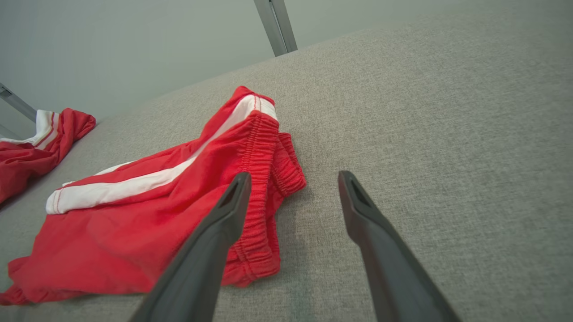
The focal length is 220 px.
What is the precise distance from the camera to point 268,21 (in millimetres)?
566

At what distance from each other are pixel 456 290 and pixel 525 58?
0.213 meters

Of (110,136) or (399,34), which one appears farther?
(110,136)

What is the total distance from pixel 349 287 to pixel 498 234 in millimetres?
84

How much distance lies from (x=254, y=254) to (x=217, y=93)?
26.3 cm

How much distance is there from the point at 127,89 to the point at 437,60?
822mm

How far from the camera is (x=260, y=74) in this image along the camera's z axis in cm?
31.3

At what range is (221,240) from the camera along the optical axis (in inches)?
2.96

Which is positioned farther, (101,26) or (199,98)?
(101,26)

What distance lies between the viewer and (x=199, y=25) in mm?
567

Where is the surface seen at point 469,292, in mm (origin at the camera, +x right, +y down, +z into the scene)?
(90, 65, 104)

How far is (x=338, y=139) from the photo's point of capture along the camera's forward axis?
183 mm

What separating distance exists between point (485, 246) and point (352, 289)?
7.4 cm

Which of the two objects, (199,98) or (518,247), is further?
(199,98)

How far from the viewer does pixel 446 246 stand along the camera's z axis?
0.385 feet

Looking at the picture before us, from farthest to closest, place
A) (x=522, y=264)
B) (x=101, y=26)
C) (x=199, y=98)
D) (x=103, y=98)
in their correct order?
(x=103, y=98)
(x=101, y=26)
(x=199, y=98)
(x=522, y=264)

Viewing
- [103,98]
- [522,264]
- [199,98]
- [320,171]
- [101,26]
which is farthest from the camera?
[103,98]

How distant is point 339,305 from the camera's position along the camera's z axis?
11.7 cm

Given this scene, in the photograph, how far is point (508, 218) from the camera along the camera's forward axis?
4.55 inches

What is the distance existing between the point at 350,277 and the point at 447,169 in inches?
3.66

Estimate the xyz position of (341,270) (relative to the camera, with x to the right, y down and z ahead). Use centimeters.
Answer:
(3.2, 6.4, 12.6)

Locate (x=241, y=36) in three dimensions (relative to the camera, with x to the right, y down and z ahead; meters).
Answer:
(-0.122, -0.331, 0.589)

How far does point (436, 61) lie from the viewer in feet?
0.697
